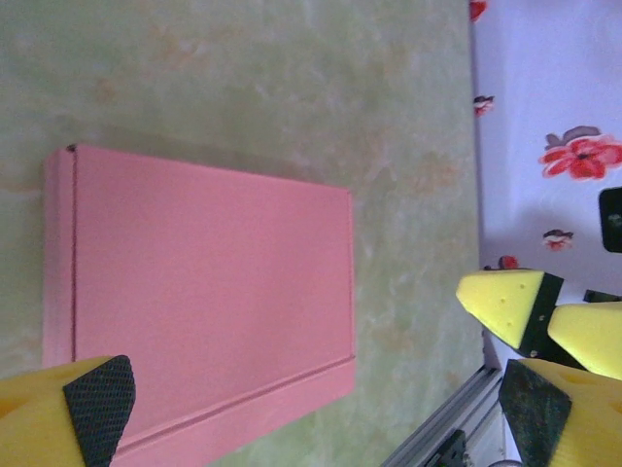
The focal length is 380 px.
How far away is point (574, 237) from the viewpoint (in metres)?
0.612

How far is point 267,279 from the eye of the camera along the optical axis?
0.230 metres

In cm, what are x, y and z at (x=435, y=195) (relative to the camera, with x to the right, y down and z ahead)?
(16.1, -4.9, 49.1)

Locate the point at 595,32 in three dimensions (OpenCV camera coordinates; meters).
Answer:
(0.436, -0.307, 0.581)

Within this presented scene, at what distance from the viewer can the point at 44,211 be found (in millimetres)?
170

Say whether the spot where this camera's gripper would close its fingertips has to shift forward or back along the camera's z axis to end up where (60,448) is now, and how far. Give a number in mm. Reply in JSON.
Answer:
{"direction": "back", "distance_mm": 26}

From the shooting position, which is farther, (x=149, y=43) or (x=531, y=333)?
(x=531, y=333)

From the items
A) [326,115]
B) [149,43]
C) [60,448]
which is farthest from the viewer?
[326,115]

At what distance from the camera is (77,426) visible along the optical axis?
0.241 ft

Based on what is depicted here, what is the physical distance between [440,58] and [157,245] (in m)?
0.484

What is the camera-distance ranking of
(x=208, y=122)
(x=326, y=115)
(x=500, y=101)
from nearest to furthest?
(x=208, y=122) < (x=326, y=115) < (x=500, y=101)

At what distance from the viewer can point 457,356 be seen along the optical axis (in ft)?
1.755

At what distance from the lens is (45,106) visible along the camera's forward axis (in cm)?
17.1

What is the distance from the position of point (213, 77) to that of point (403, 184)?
252 mm

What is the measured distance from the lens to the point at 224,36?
247 millimetres

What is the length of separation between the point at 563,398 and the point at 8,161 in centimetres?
20.6

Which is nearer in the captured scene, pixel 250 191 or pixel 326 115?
pixel 250 191

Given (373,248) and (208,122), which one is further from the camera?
(373,248)

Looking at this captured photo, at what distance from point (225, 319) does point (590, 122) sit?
655 mm

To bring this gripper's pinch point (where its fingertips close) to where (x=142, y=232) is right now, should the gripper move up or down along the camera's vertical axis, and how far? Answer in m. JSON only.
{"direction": "up", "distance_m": 0.030}

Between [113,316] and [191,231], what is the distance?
53 millimetres

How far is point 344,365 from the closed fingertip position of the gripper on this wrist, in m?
0.203

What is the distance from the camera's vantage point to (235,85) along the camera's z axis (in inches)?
9.94

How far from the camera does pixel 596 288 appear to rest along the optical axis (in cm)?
59.5

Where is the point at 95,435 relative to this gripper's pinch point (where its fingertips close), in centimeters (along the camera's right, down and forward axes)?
(-4.6, 1.3, -1.6)

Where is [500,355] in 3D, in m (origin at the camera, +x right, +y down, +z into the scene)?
(0.346, 0.224, 0.694)

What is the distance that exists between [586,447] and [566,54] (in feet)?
2.385
